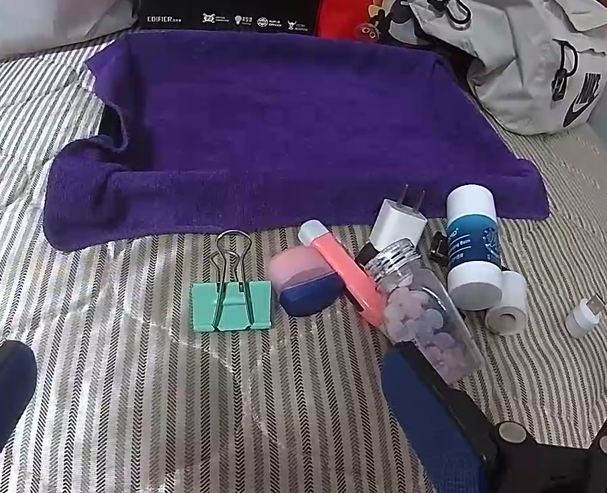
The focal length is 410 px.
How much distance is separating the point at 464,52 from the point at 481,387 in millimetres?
390

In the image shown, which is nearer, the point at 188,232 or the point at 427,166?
the point at 188,232

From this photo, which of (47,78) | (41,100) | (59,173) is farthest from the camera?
(47,78)

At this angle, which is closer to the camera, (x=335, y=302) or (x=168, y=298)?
(x=168, y=298)

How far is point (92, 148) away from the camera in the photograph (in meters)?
0.215

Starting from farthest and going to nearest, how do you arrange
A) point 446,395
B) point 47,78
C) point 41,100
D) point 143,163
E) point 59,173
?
point 47,78
point 41,100
point 143,163
point 59,173
point 446,395

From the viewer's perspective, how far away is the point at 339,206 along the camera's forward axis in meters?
0.265

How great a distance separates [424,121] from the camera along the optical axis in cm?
38.3

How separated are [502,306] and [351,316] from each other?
0.097 m

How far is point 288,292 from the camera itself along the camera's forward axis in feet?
0.720

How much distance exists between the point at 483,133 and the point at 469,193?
124 millimetres

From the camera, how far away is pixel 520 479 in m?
0.062

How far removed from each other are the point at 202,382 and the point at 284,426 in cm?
4.6

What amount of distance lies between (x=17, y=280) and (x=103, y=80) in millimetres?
174

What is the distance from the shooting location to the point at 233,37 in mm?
354

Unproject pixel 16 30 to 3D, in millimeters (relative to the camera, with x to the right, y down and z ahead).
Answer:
(-283, -225, 302)

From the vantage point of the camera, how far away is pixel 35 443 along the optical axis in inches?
5.84

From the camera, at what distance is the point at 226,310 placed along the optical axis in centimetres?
21.0

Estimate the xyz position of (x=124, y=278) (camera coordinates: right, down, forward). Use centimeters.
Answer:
(-10.0, 1.9, 21.7)

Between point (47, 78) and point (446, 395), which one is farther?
point (47, 78)

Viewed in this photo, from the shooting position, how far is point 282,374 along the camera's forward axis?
204mm

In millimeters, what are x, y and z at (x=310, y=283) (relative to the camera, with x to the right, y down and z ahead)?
(4, 20, 225)

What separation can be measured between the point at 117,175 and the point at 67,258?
2.37 inches
